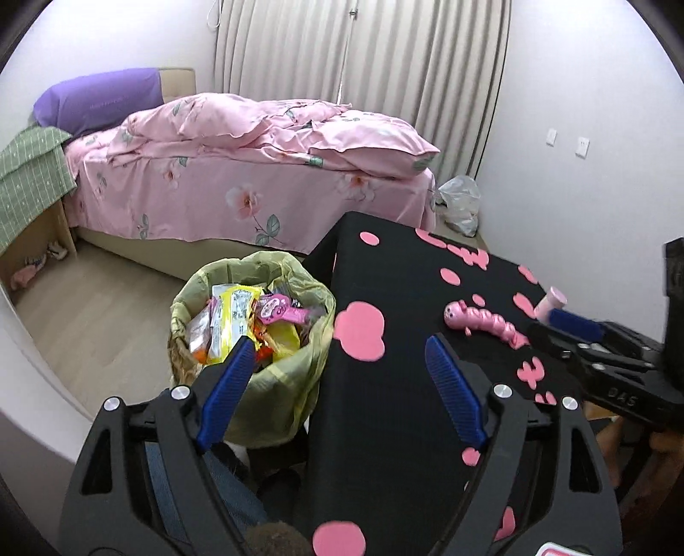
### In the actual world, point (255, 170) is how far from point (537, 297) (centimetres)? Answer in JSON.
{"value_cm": 78.4}

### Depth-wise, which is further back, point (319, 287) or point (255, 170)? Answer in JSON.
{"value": "point (255, 170)"}

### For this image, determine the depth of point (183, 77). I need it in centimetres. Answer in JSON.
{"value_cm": 155.7}

